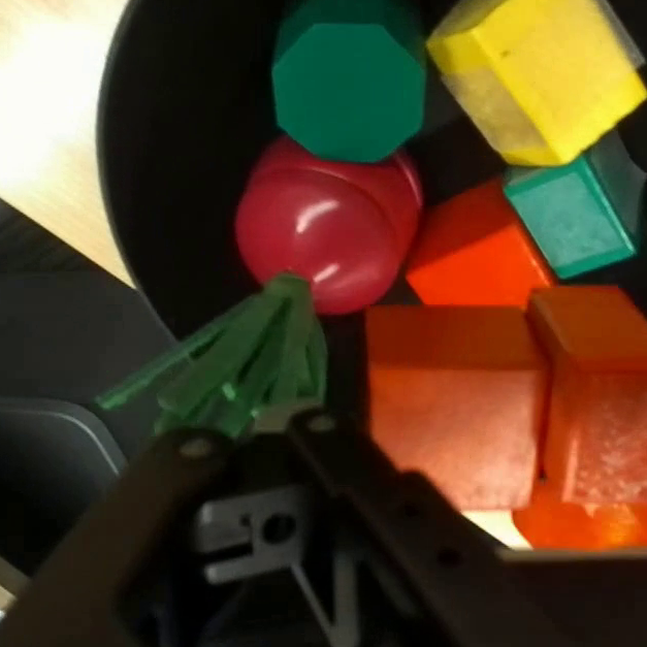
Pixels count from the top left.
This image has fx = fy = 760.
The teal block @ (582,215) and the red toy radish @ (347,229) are 6.3 centimetres apart.
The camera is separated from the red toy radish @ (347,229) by 21.1 centimetres.
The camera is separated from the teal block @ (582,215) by 19.9 centimetres.
